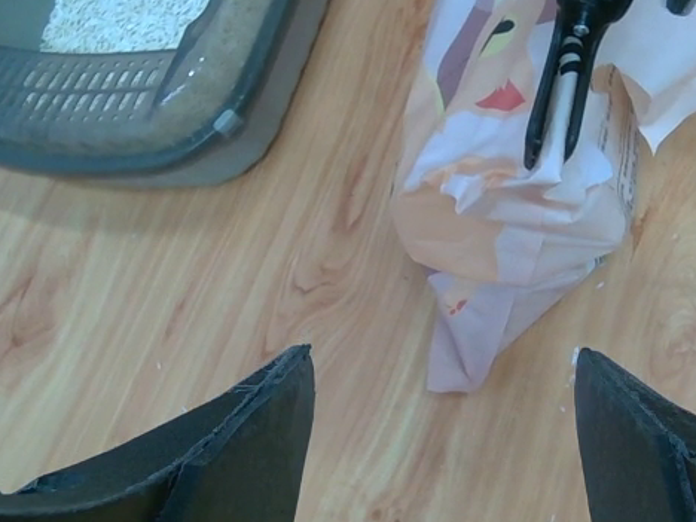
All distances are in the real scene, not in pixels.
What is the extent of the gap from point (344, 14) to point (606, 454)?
38.5cm

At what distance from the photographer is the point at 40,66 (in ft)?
1.37

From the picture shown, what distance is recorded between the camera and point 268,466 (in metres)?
0.11

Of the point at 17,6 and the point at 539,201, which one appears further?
the point at 17,6

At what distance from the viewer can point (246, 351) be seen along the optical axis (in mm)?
378

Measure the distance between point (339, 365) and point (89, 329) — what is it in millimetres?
173

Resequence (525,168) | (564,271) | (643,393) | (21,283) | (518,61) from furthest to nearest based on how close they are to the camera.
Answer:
(21,283) > (564,271) > (518,61) > (525,168) > (643,393)

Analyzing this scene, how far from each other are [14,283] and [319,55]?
0.835 ft

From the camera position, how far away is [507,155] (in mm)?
201

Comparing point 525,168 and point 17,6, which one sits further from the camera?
point 17,6

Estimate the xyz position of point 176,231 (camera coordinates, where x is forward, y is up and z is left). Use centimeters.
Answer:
(42.9, 1.8, 10.6)

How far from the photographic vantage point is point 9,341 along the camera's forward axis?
1.479 feet

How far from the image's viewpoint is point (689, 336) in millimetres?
283

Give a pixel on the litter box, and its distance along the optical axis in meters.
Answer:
(89,88), 0.391 meters

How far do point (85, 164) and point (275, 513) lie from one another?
31.2 cm

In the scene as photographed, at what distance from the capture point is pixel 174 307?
40.8 centimetres

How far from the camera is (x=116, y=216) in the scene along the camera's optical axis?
453 millimetres

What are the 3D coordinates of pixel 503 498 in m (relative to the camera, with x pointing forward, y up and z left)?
(0.293, -0.113, -0.074)
